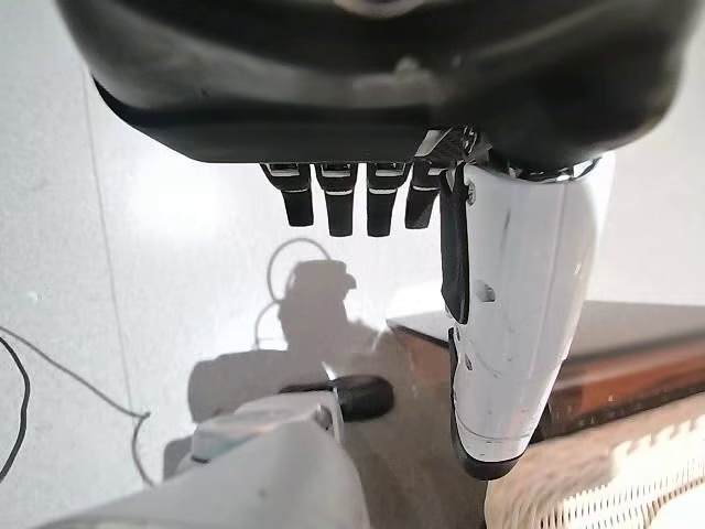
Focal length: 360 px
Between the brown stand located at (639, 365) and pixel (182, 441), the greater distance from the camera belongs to pixel (182, 441).
